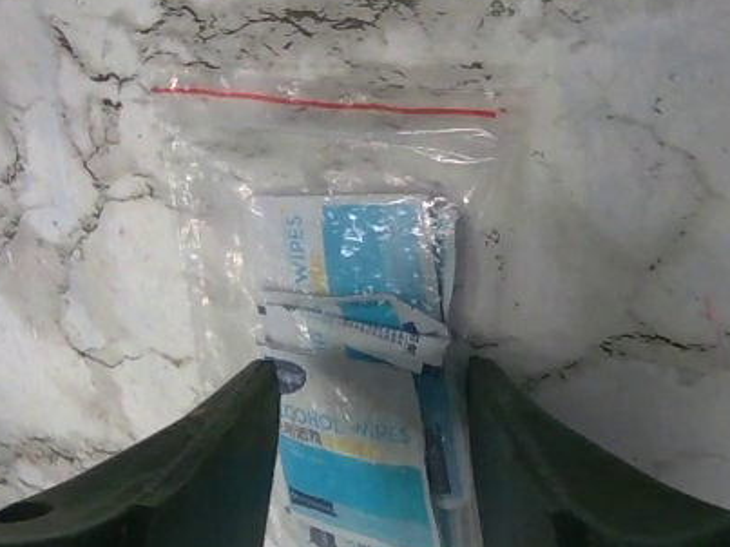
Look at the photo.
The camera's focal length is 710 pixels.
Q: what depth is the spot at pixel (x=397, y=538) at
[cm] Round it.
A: 16 cm
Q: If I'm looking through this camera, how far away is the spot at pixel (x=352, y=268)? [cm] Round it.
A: 15 cm
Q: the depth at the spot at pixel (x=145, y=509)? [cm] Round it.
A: 8 cm
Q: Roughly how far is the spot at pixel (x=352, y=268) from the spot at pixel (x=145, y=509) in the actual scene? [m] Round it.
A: 0.08 m
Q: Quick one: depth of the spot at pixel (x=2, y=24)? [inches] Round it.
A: 8 in
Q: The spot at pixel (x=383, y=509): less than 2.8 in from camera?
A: No
